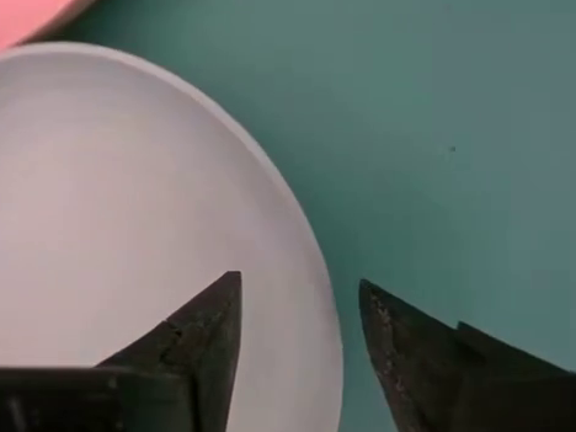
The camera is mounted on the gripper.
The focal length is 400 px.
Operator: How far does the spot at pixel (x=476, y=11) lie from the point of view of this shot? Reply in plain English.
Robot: It's about 4.7 inches away.
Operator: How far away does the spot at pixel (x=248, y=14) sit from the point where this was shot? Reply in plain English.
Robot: 5.3 inches or so.
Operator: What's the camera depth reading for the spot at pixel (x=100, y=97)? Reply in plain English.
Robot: Approximately 5.2 inches.
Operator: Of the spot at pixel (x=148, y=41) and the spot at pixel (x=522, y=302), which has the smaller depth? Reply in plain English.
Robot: Pretty sure it's the spot at pixel (x=522, y=302).
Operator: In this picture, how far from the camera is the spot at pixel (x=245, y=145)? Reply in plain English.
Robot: About 4.9 inches.
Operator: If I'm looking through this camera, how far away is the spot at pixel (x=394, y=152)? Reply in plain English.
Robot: Approximately 4.9 inches.
